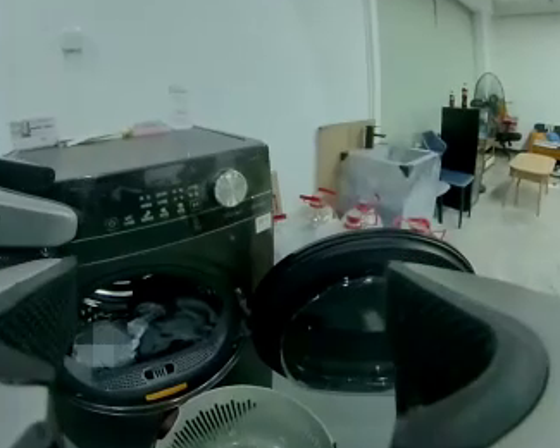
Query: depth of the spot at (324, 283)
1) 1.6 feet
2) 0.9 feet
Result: 1
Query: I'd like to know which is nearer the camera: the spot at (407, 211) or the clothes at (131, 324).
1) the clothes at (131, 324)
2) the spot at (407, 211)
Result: 1
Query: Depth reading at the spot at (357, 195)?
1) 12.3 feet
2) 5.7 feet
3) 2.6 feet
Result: 2
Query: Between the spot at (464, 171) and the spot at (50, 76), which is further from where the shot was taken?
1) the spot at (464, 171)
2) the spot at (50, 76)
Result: 1
